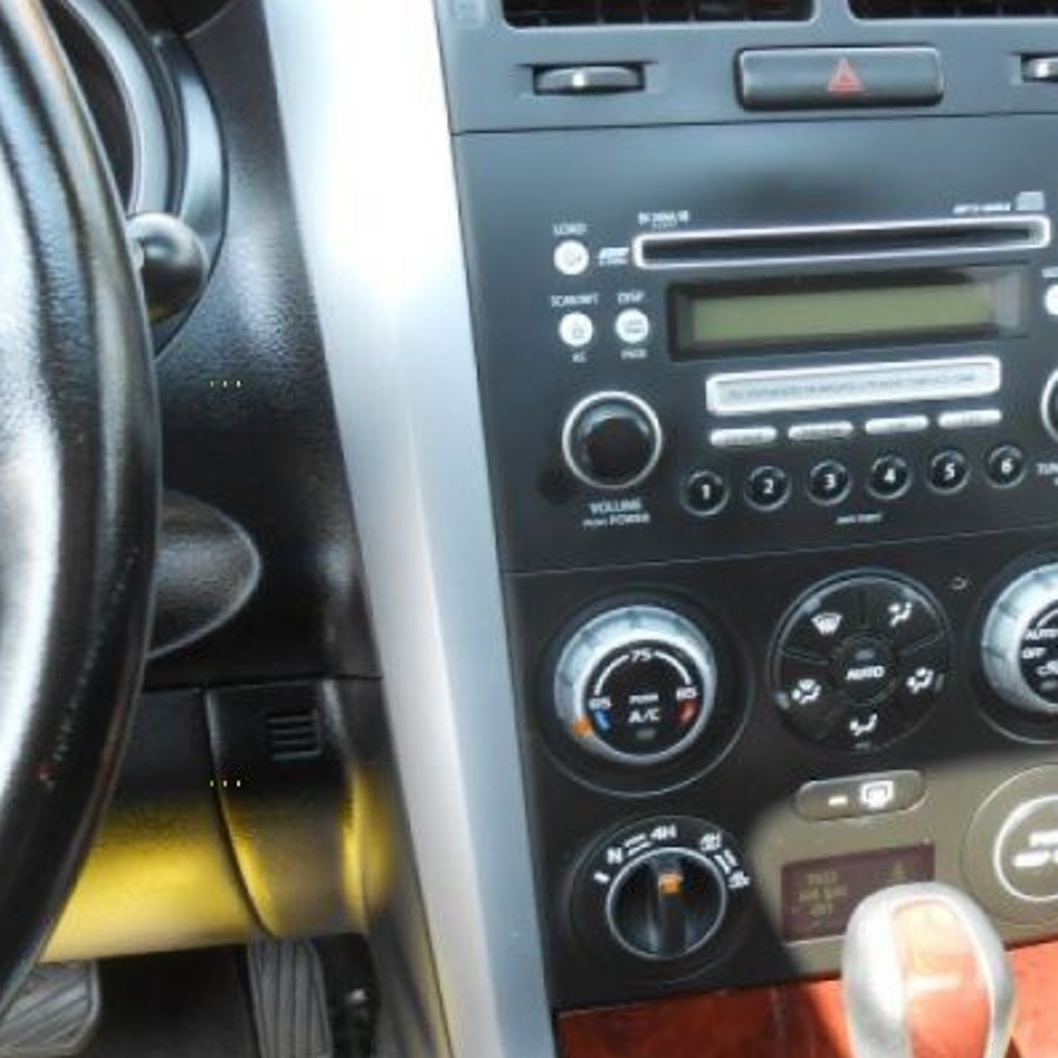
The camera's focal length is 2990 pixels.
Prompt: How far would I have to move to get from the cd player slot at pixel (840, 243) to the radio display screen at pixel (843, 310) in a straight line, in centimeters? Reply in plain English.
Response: A straight line from the cd player slot at pixel (840, 243) to the radio display screen at pixel (843, 310) would be 2.1cm long.

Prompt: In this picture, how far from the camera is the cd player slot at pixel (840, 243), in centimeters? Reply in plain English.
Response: The cd player slot at pixel (840, 243) sits 90.9cm from the camera.

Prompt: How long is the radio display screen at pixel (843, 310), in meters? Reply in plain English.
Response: At full length, the radio display screen at pixel (843, 310) measures close to 0.109m.

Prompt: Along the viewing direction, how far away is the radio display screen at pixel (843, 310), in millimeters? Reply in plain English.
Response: In this image, the depth of the radio display screen at pixel (843, 310) is roughly 915mm.

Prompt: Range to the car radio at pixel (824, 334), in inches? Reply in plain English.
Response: Measured from the camera, the car radio at pixel (824, 334) is 36.0in away.

